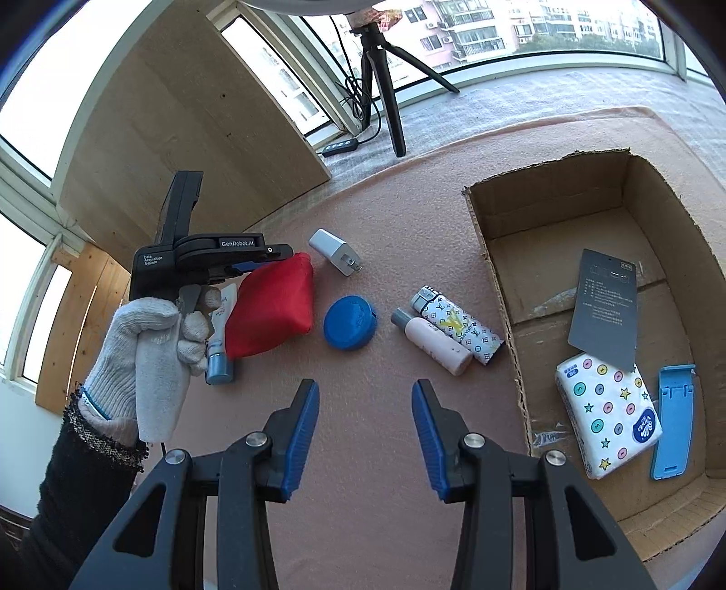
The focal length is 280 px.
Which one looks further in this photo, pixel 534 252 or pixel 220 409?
pixel 220 409

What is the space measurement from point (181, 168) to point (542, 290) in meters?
0.507

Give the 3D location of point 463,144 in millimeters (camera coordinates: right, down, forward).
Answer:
(122, -209, 281)

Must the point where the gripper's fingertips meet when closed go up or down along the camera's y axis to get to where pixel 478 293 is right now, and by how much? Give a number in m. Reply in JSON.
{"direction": "up", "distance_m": 0.054}

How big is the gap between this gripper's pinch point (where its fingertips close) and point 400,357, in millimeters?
97

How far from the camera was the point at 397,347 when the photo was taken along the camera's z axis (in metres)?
0.227

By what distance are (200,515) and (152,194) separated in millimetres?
534

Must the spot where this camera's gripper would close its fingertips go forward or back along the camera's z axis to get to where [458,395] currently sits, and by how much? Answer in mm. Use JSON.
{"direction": "forward", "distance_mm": 59}

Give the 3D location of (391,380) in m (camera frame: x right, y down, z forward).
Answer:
(0.022, 0.052, 0.218)

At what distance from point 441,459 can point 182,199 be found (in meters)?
0.268

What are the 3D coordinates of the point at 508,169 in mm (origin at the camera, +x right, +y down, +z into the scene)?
(151, -153, 238)

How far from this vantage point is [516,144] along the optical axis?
0.243 m

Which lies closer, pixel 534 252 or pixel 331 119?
pixel 534 252

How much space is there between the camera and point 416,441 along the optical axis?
7.44 inches

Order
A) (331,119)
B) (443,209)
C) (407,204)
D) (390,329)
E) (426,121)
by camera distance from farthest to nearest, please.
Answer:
(331,119), (426,121), (407,204), (443,209), (390,329)

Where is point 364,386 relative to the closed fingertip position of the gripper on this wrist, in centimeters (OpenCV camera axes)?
(-0.1, 2.3, 9.8)

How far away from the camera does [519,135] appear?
246 millimetres

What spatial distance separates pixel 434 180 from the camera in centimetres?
28.0

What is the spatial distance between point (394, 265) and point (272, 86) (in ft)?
1.333

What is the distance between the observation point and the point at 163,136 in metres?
0.283

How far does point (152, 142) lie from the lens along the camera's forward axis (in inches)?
11.23

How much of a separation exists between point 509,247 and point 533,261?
24mm

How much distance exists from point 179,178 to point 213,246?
8.2 centimetres

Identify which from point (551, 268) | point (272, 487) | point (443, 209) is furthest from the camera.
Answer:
point (443, 209)

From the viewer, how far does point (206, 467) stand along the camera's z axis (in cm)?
6.6

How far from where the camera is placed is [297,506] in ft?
0.686

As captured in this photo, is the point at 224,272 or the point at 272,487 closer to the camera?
the point at 272,487
